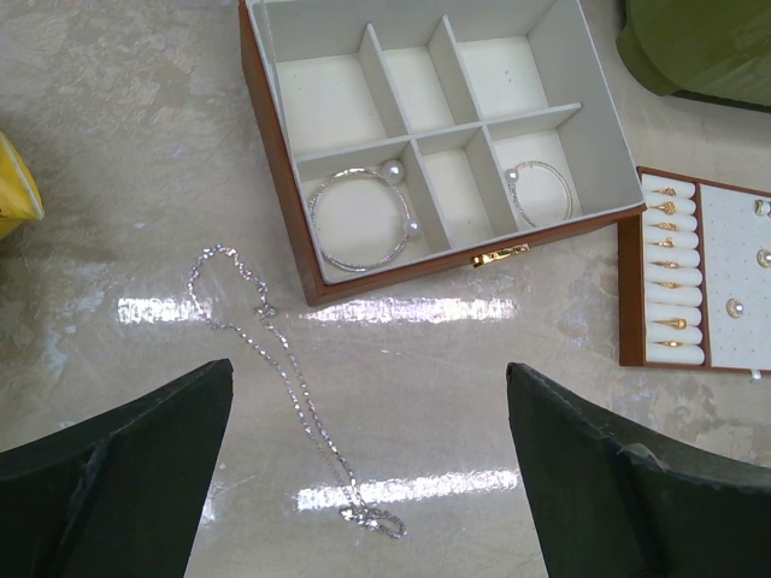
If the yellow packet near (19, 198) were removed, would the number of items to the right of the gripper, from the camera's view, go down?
No.
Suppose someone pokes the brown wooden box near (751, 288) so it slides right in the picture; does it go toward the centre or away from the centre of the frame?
Away from the centre.
